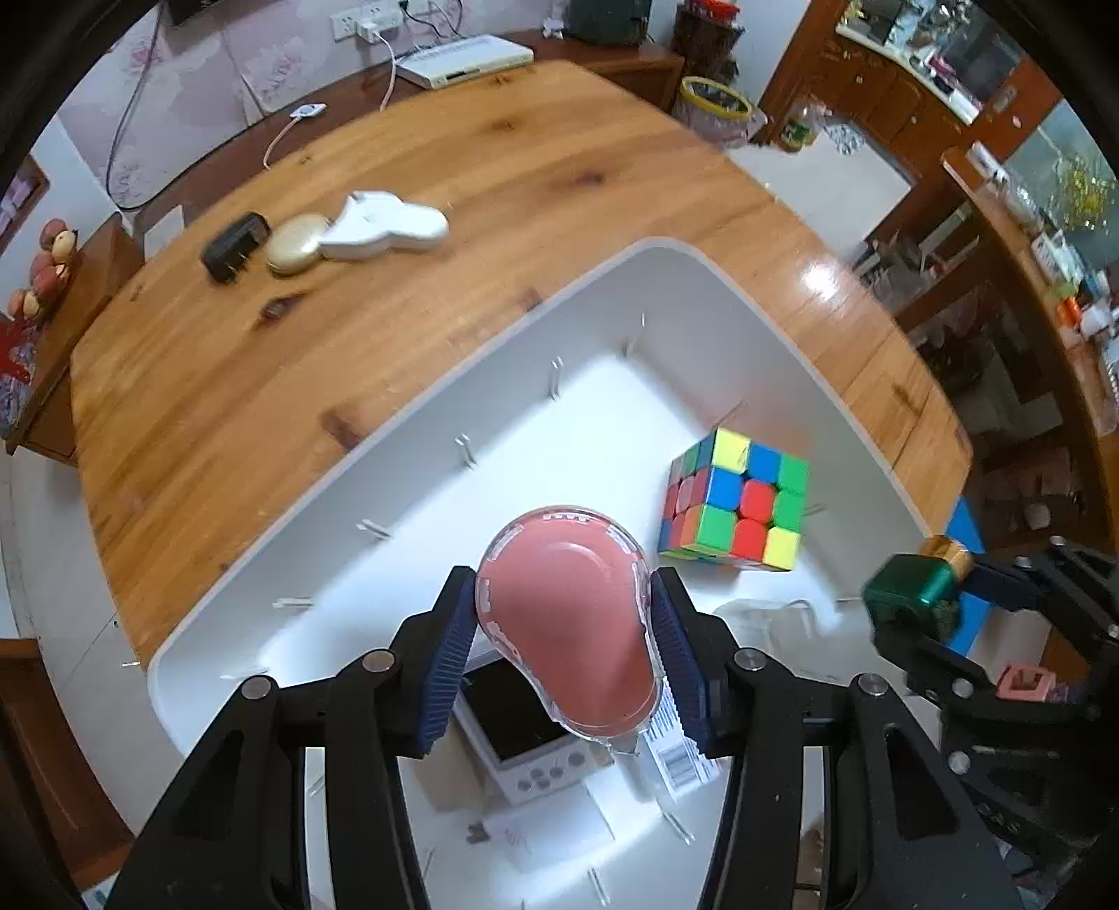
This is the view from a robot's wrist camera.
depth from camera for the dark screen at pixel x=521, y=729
It's about 17 centimetres away.
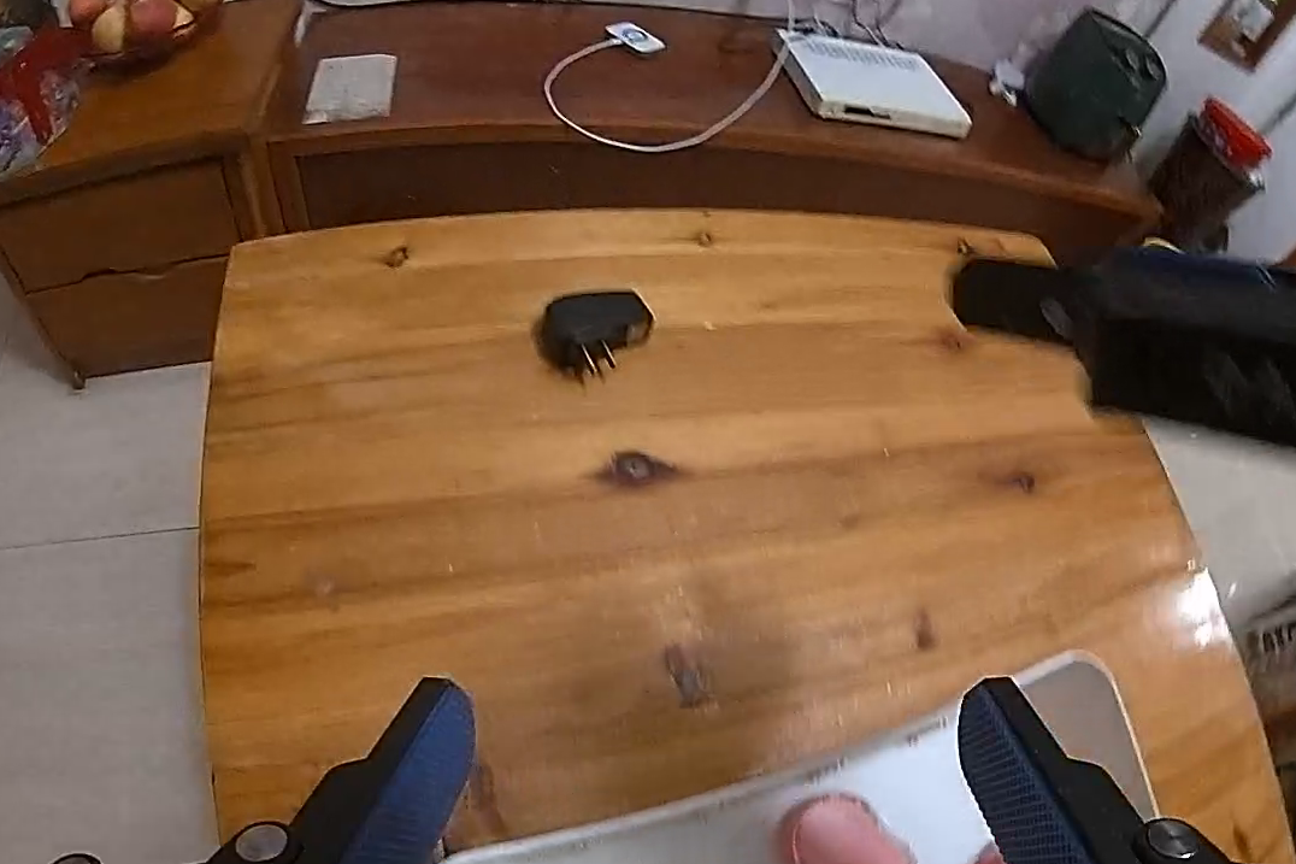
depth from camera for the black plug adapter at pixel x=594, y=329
It's about 39 centimetres away.
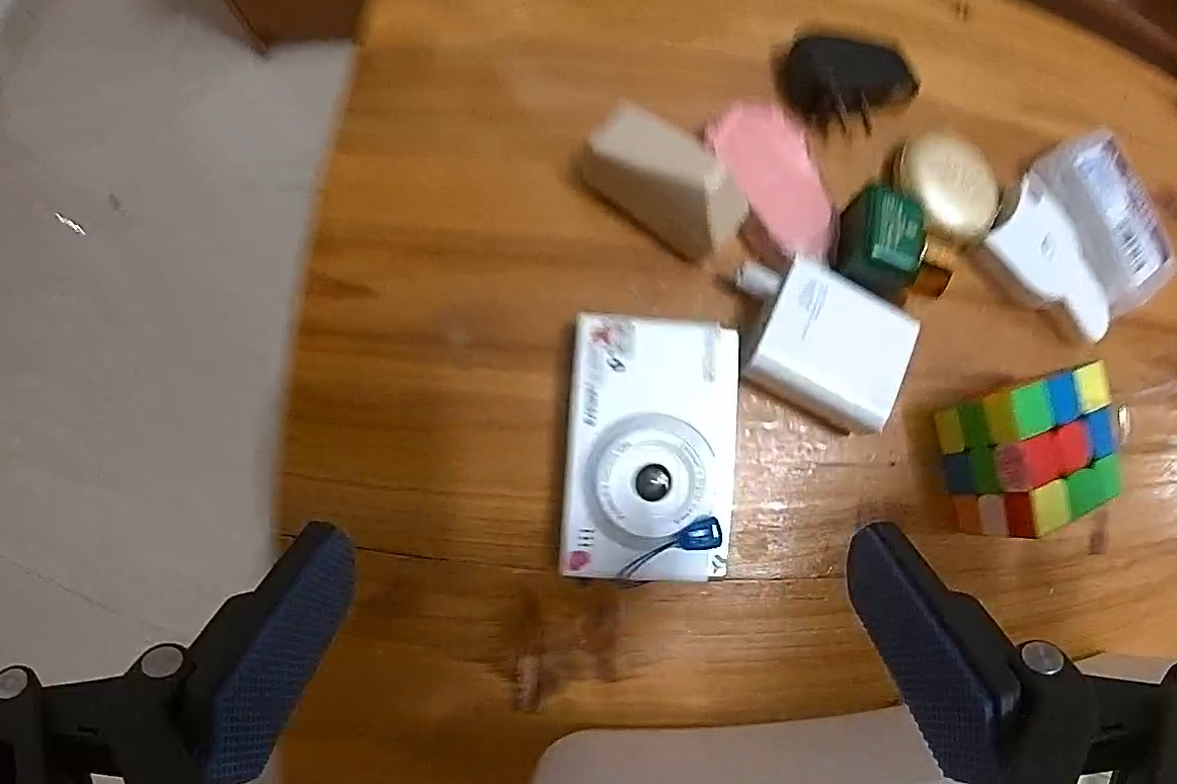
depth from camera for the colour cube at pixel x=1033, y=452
It's about 18 centimetres away.
